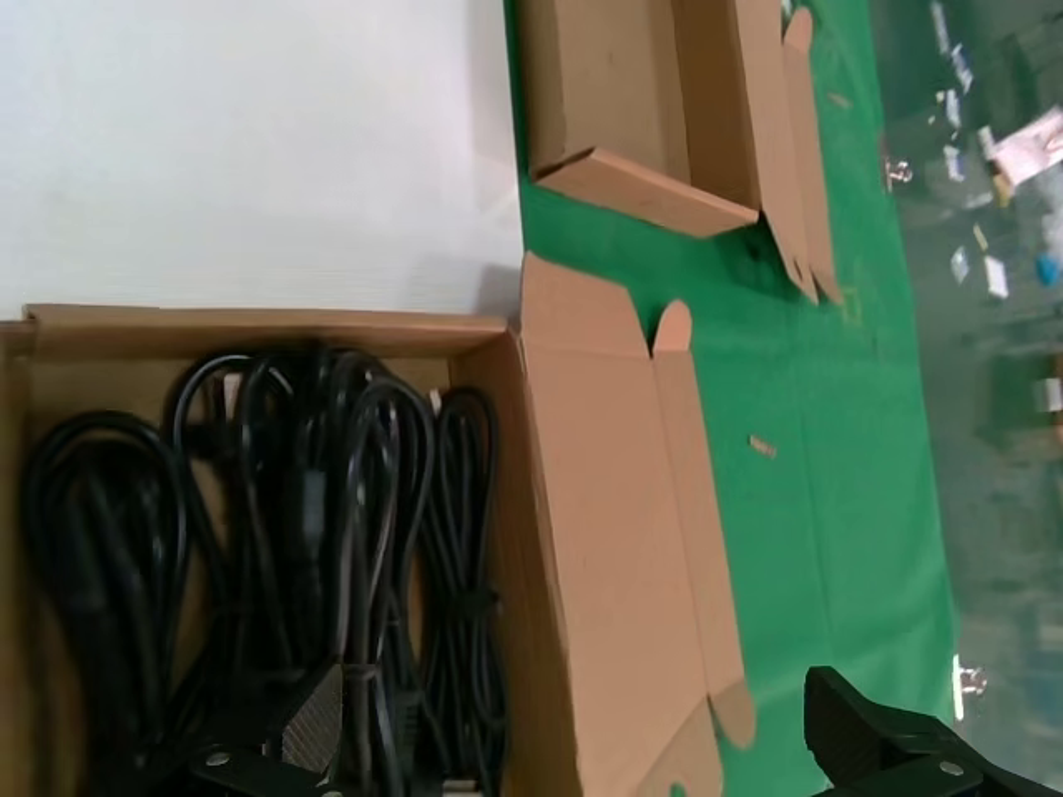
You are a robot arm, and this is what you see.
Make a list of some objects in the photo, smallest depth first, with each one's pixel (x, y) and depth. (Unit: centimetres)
1. black power cable: [331, 513], 21.7 cm
2. brown cardboard box: [618, 635], 36.6 cm
3. brown cardboard box: [688, 117], 51.9 cm

